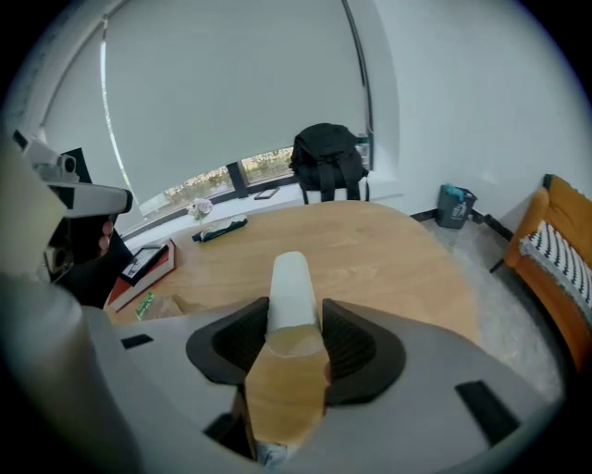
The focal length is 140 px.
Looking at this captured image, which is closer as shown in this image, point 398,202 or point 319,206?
point 319,206

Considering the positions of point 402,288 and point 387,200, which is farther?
point 387,200

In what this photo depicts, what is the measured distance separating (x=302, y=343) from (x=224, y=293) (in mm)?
192

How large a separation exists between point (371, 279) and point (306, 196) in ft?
1.778

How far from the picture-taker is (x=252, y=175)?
2.921 ft

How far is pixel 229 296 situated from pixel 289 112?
864 mm

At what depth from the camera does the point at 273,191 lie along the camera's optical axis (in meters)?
0.817

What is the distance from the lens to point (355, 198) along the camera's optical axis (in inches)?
27.08

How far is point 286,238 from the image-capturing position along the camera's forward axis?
0.314 meters

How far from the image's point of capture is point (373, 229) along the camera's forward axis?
0.279 metres

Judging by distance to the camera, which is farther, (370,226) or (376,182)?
(376,182)

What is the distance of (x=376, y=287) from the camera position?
6.98 inches

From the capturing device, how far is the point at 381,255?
0.722 feet

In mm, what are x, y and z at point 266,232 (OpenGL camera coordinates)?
(-79, 5, -350)

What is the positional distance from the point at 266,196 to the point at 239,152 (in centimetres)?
30.4

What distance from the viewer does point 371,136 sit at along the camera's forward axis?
2.405ft

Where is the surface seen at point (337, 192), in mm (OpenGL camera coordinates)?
(195, 213, -669)

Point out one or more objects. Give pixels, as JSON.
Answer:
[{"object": "window", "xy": [263, 167]}, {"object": "blind", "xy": [231, 83]}]
